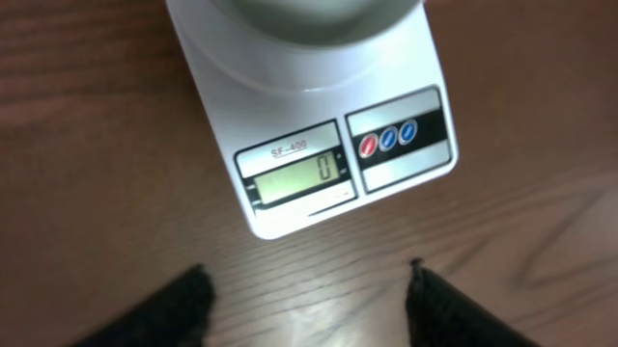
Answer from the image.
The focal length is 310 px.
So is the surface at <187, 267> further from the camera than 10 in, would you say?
No.
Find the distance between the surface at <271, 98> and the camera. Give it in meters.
~0.19 m.
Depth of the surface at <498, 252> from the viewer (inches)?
~10 in.
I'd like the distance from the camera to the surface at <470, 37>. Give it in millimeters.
~232 mm.
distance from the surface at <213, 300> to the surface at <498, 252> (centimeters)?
~22 cm.
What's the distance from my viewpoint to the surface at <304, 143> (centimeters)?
~20 cm.
